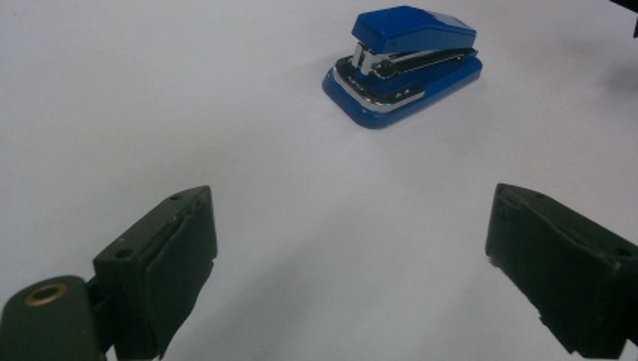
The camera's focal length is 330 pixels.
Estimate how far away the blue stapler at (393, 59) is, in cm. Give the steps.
Physical span ≈ 10.9 cm
Edge pixels: (329, 92), (465, 24)
Apparent span = √((465 - 329)² + (92 - 24)²) = 152 px
Depth = focal length · physical span / apparent span = 330 · 10.9 / 152 = 23.7 cm
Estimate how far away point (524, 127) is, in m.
0.24
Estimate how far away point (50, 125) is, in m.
0.17
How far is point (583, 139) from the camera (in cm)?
24.3
